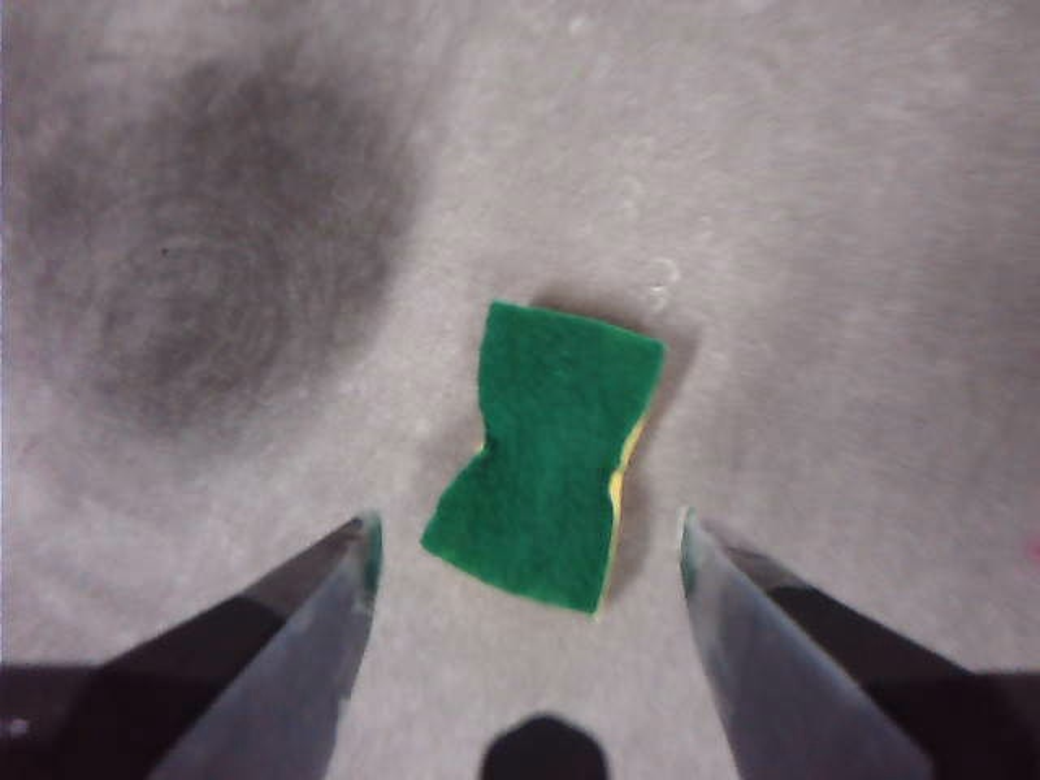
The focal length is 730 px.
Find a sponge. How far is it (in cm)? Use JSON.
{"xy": [551, 457], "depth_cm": 26.5}
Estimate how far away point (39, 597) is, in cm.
32.4
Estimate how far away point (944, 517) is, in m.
0.260
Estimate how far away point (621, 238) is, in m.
0.305
